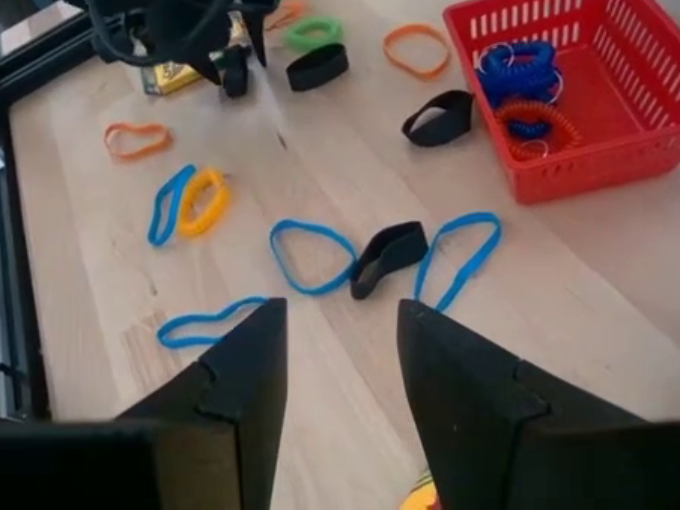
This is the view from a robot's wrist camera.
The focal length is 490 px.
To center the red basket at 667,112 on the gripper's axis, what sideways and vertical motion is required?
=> Right 20.2 cm / up 2.4 cm
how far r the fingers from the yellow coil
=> 29.0 cm
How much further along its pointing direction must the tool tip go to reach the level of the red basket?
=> 19.5 cm
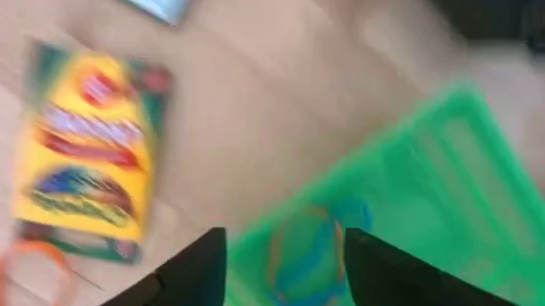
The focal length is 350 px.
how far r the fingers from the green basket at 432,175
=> 13.2 cm
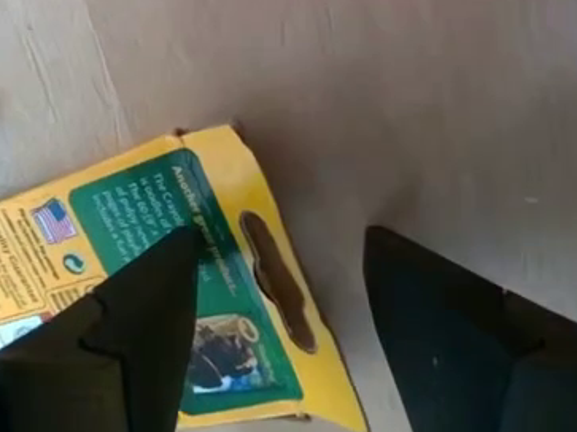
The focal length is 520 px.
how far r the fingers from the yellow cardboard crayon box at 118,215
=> 3.8 cm
